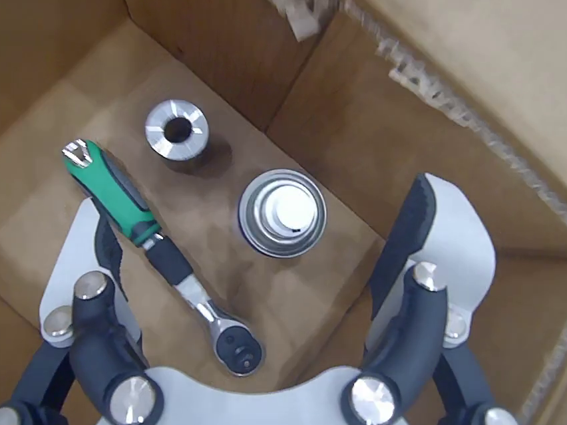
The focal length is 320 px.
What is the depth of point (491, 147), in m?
0.117
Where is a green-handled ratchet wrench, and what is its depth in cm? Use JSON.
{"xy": [116, 198], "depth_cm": 21.4}
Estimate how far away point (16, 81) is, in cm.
20.6
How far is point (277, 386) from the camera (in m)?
0.231
